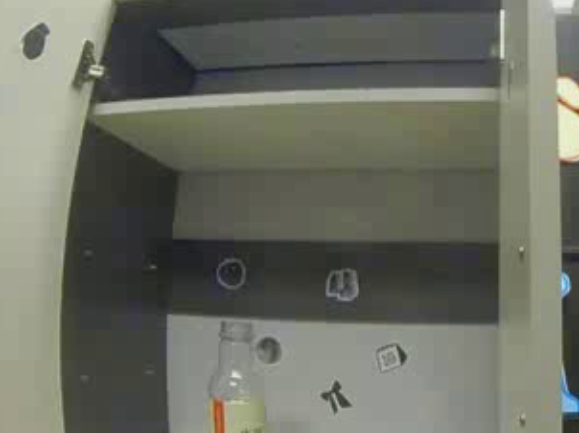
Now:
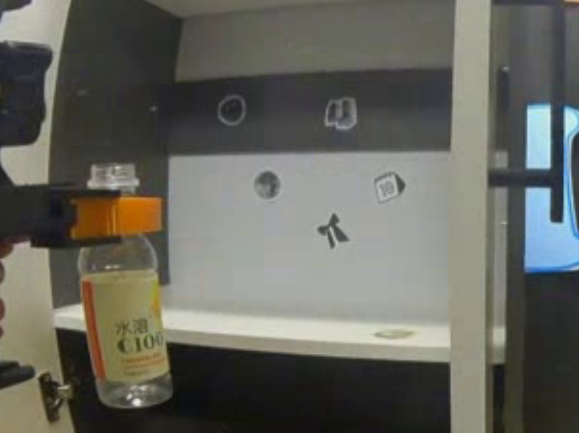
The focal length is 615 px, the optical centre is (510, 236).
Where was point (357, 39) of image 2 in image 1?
[357, 207]
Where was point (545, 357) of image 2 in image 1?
out of view
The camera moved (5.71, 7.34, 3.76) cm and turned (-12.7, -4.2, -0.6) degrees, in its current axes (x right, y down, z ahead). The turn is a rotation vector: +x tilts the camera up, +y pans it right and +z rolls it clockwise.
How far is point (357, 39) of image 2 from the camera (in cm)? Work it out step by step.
Same point in image 1: (357, 207)
Lens distortion: too large to triangulate
Depth by eye ≈ 78.1 cm
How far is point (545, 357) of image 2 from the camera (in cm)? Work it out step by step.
Same point in image 1: out of view, so can't triangulate
Depth by eye ≈ 104.9 cm
